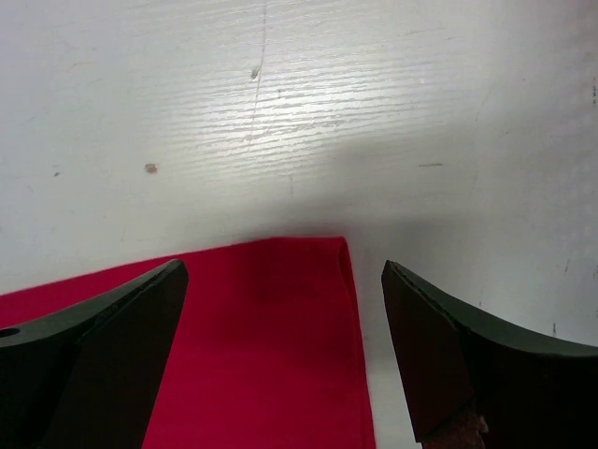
Input: So how far away from us is point (117, 239) in this picture in cm? Tell me briefly.
Output: It's about 20.3 cm away.
Input: For the log: distance between point (472, 217) and point (117, 239) in cm? Tell me briefly.
Output: Close to 18.9 cm.
Input: If I'm looking through this camera, how far away is point (572, 294) in cm? Tell me briefly.
Output: 18.2 cm.
Input: how far is it point (124, 190) to point (236, 158)
[cm] Tell me briefly.
Output: About 6.5 cm, straight-line.
Input: Can you measure point (74, 151) to point (254, 123) in cm? Tell me briefly.
Output: It's about 10.0 cm.
Input: Please tell me the depth of point (236, 158) as seen from the camera. [cm] Tell me briefly.
Output: Around 18.5 cm.
Input: i need the depth for point (472, 217)
[cm] Tell me briefly.
Output: Maybe 17.9 cm.
Input: What's the depth of point (74, 151) in this frame in cm? Tell me briefly.
Output: Close to 19.3 cm.
